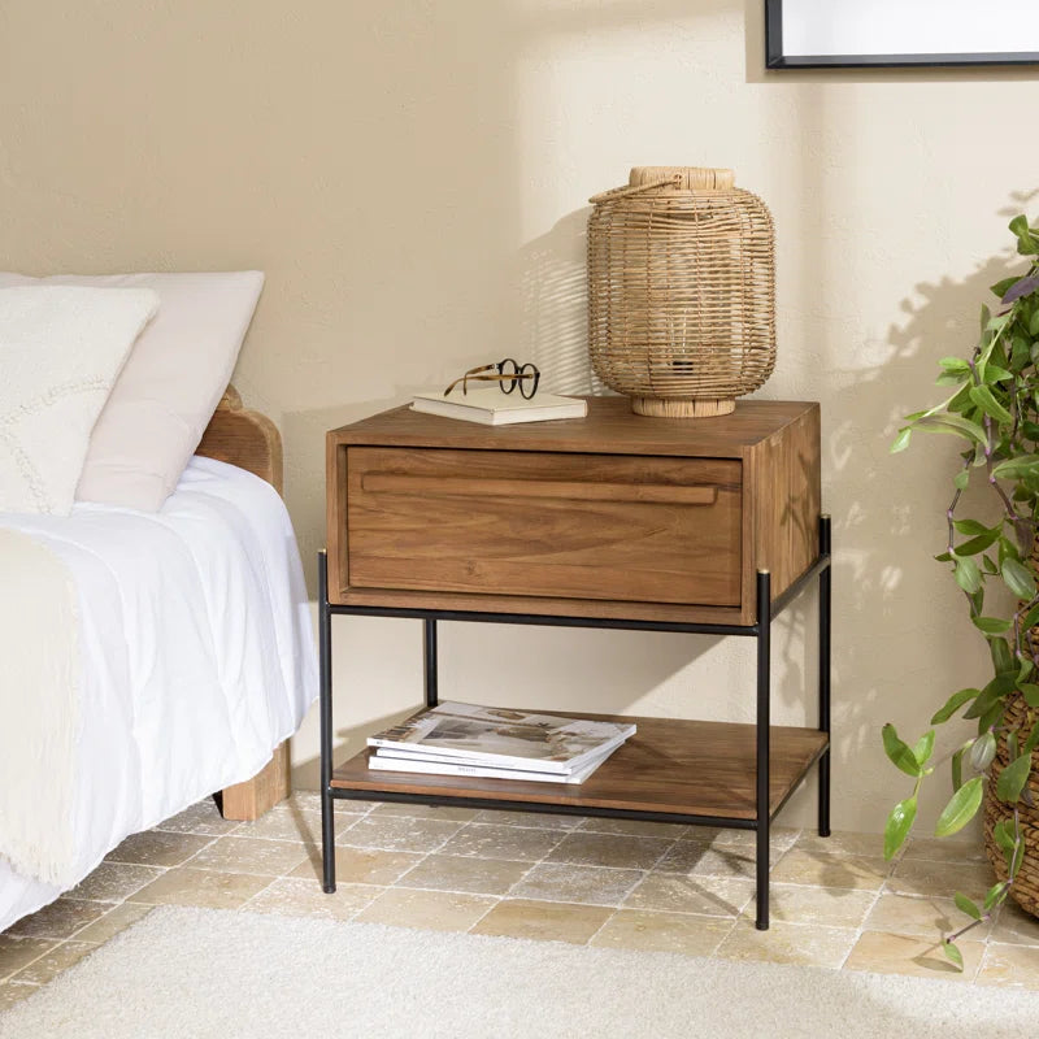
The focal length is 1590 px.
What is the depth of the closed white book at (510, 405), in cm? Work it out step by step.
Endpoints: (410, 405), (587, 405)
Actual size ≈ 25.2 cm
Apparent size = 587 − 410 = 177 px
Distance from the camera = focal length × actual size / apparent size = 1590 × 25.2 / 177 = 226.4 cm
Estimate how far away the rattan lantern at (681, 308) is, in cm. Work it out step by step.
Endpoints: (681, 167), (681, 417)
Actual size ≈ 35.1 cm
Apparent size = 417 − 167 = 250 px
Distance from the camera = focal length × actual size / apparent size = 1590 × 35.1 / 250 = 223.2 cm
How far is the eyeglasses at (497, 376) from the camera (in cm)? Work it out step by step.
Endpoints: (447, 385), (538, 389)
Actual size ≈ 14.1 cm
Apparent size = √((538 − 447)² + (389 − 385)²) = 91 px
Distance from the camera = focal length × actual size / apparent size = 1590 × 14.1 / 91 = 246.4 cm
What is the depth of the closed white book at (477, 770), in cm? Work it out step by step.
Endpoints: (367, 767), (599, 767)
Actual size ≈ 33.9 cm
Apparent size = 599 − 367 = 232 px
Distance from the camera = focal length × actual size / apparent size = 1590 × 33.9 / 232 = 232.3 cm
